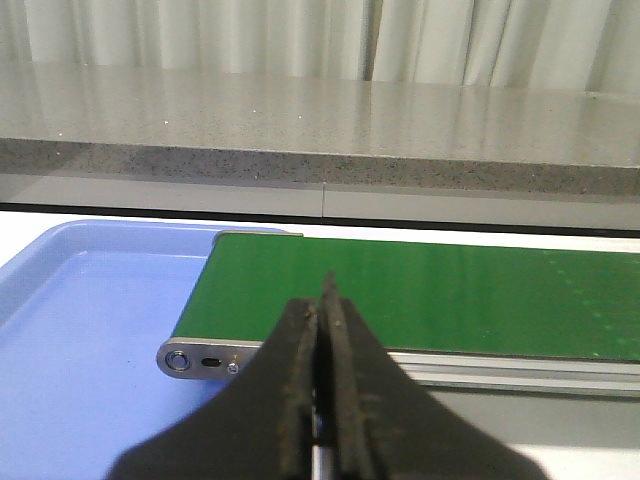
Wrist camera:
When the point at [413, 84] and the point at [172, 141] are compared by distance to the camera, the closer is the point at [172, 141].
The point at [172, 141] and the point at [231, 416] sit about 56 centimetres from each other.
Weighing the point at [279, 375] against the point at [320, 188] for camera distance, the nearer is the point at [279, 375].
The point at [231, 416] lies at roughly 7 centimetres from the camera.
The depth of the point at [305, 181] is 60 centimetres.
